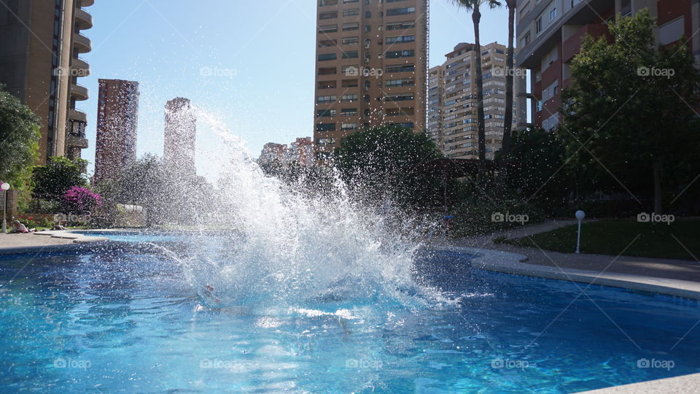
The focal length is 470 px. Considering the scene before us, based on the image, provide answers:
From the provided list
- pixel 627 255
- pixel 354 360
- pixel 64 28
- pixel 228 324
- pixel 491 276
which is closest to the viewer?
pixel 354 360

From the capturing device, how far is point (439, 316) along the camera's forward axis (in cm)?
705

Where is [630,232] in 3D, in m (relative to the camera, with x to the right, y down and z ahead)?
(10.42, 1.31, 17.45)

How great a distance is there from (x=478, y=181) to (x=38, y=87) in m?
40.1

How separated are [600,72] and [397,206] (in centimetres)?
1509

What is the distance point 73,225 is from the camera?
27.8 m

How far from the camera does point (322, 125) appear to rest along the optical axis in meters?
73.6

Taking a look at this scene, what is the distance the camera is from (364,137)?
4019 cm

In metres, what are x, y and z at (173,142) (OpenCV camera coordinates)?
(-5.41, -1.67, 14.44)

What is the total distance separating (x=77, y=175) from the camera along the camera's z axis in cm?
3203

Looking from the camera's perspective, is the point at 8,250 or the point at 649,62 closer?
the point at 8,250

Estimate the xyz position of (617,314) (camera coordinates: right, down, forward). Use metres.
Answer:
(4.27, 1.86, 7.48)

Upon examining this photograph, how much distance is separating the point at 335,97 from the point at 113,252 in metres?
61.3

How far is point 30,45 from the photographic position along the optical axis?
137ft

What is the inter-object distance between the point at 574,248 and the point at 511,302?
9373 mm

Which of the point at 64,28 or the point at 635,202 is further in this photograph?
the point at 64,28

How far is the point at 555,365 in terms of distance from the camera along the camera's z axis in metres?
5.07

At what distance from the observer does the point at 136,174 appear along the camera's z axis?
45562 millimetres

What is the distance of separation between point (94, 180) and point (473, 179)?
118 ft

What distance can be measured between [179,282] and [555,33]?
31.6 meters

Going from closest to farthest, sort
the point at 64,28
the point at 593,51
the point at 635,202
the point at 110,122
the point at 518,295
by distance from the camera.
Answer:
the point at 518,295 → the point at 593,51 → the point at 635,202 → the point at 64,28 → the point at 110,122

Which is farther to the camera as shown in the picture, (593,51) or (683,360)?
(593,51)

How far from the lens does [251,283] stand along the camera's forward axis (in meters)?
8.39
